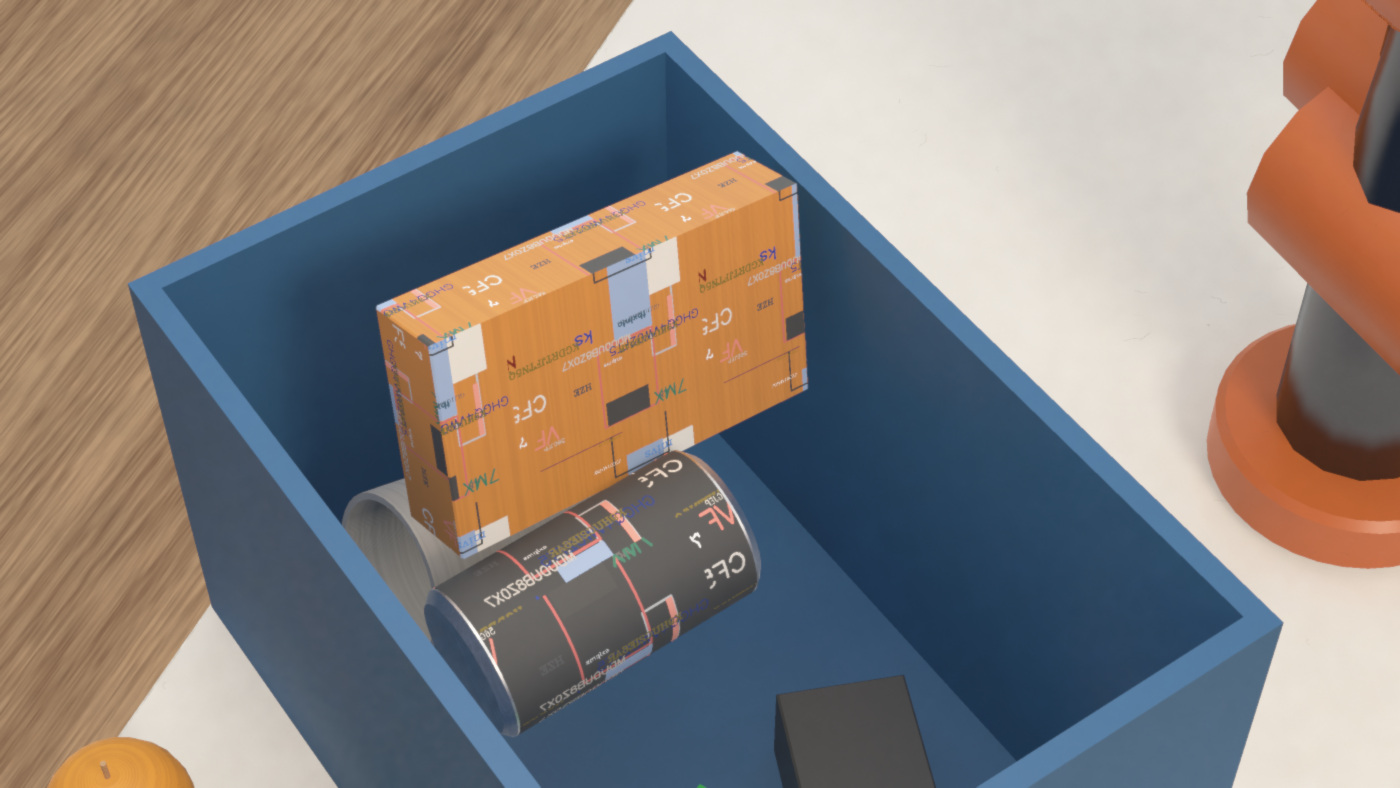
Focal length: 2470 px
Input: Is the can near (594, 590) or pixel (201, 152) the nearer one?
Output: the can near (594, 590)
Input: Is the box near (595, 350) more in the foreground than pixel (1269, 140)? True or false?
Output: true
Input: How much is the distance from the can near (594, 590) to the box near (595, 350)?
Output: 9.2 centimetres
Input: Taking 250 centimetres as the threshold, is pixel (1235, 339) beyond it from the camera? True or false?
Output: false
